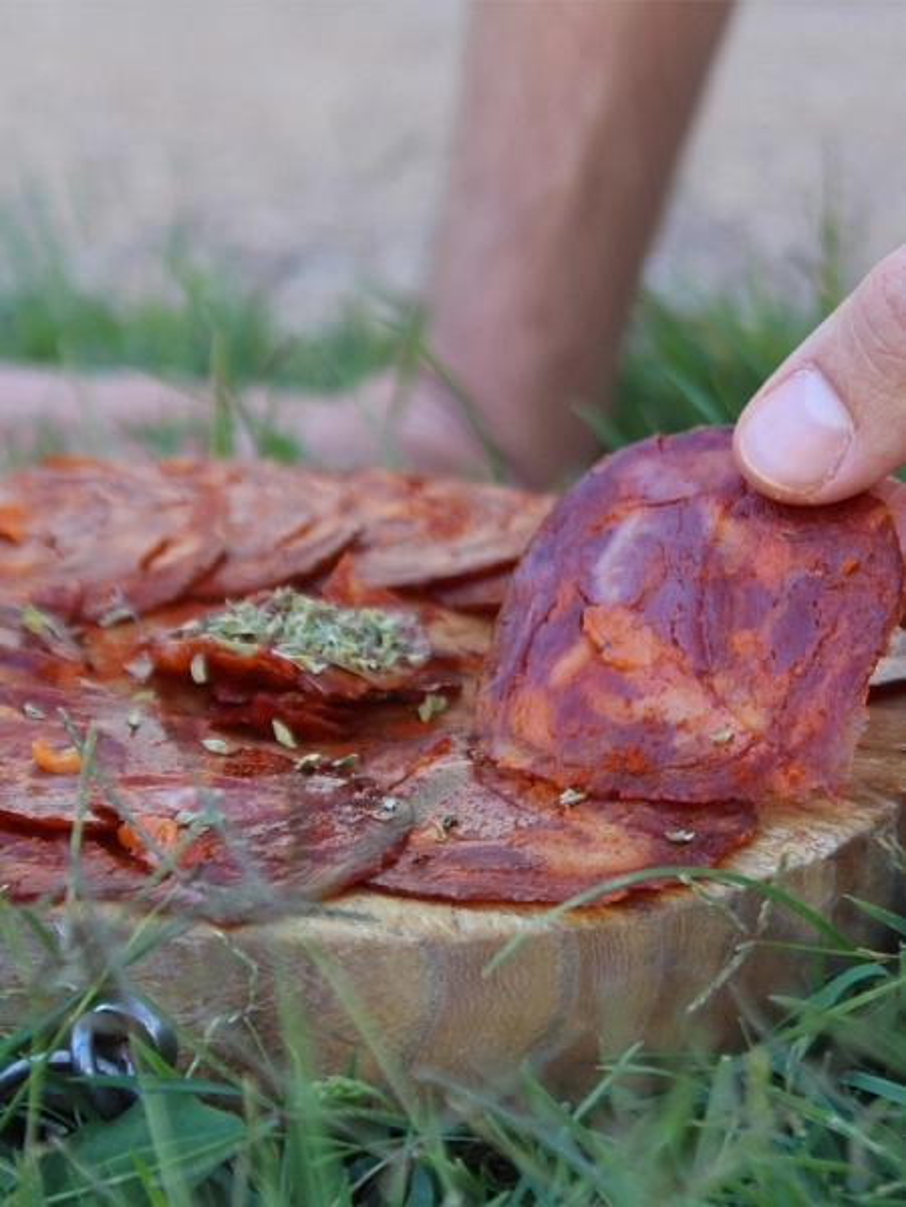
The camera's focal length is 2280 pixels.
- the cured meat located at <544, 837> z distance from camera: 31 cm
